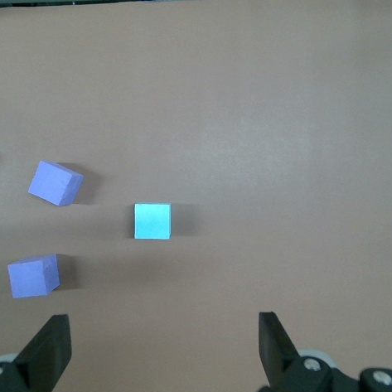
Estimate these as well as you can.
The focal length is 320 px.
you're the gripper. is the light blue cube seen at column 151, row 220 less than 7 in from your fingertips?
no
